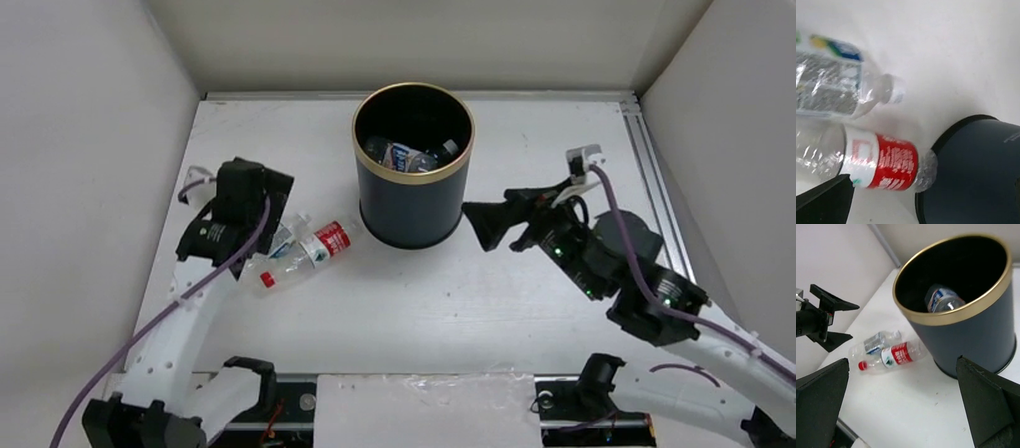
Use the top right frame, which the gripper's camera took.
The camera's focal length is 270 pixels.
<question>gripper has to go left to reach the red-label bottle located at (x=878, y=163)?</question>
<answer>Yes</answer>
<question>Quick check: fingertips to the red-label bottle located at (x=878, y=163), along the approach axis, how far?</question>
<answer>0.078 meters</answer>
